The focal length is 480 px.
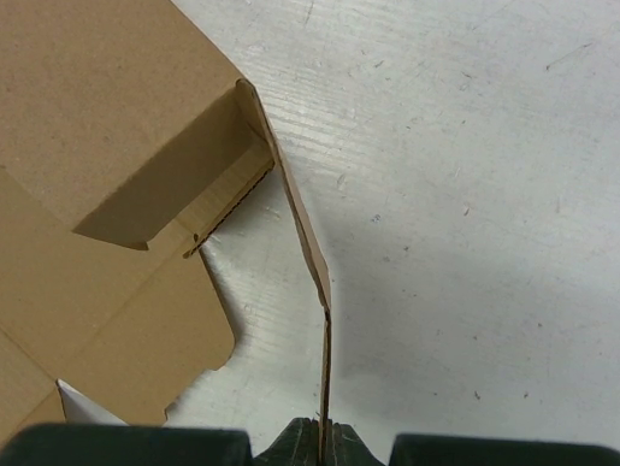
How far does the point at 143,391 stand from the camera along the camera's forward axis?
0.655ft

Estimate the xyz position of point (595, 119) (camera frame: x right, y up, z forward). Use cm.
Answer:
(11.6, 4.6, 18.8)

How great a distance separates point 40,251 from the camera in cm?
19.8

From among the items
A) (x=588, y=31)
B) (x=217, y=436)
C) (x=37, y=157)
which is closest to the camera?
(x=217, y=436)

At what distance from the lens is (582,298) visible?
0.630 ft

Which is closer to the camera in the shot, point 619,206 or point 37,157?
point 37,157

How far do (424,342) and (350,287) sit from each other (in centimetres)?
3.8

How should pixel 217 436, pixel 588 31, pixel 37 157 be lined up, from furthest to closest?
pixel 588 31 > pixel 37 157 > pixel 217 436

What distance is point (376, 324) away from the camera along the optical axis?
196 mm

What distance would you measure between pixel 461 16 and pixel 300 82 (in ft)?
0.230

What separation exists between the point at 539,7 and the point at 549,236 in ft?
0.303

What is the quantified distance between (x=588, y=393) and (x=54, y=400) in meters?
0.225

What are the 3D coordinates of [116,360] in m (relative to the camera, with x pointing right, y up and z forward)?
(-0.081, -0.054, 0.199)

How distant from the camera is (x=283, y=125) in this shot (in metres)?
0.193

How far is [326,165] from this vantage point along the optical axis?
0.193 meters

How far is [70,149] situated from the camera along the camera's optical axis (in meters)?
0.095

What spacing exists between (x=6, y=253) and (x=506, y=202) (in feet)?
0.684

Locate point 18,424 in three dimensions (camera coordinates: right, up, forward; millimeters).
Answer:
(-124, -82, 203)

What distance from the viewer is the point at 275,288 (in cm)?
19.6

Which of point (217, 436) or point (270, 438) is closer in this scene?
point (217, 436)

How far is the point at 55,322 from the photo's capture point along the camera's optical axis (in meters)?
0.200

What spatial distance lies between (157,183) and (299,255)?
95 millimetres

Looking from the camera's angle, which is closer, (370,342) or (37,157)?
(37,157)
